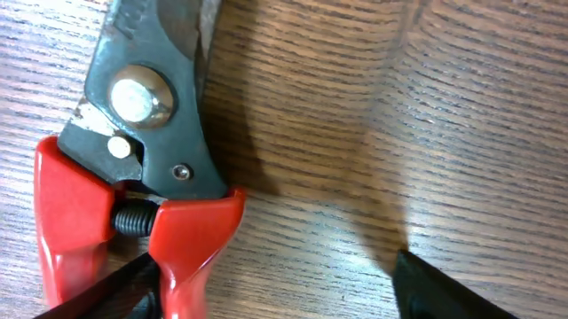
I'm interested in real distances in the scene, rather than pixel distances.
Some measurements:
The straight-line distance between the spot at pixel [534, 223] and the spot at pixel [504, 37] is 6.1 centimetres.
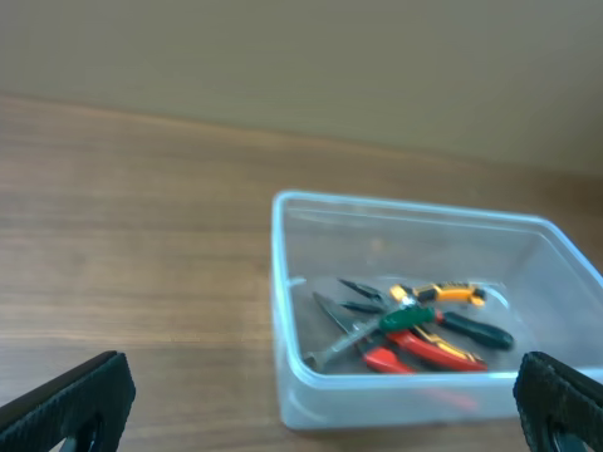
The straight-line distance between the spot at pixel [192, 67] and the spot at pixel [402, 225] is 36.8 centimetres.
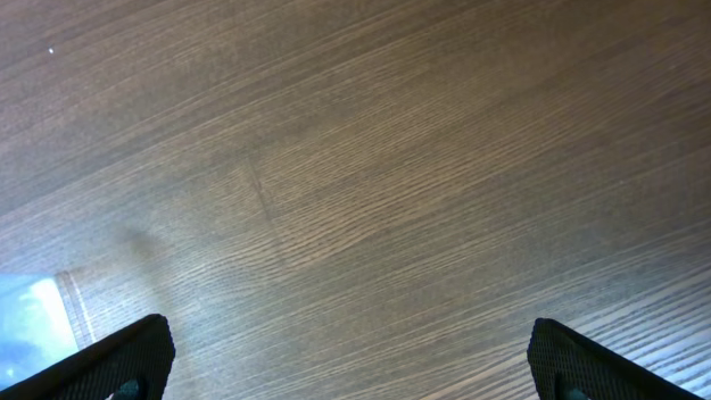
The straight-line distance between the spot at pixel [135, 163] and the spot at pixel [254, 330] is 17.4 centimetres.
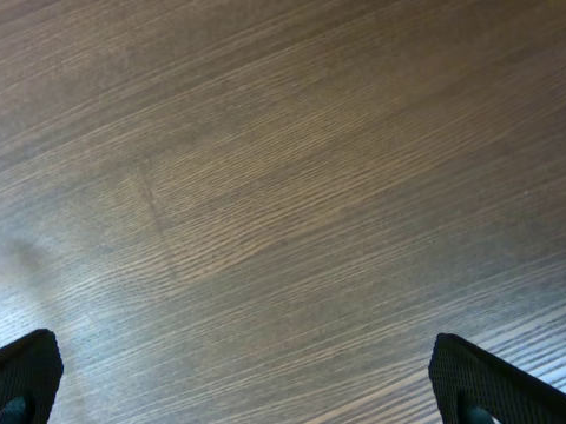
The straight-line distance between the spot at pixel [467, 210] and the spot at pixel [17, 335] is 35.0 centimetres.
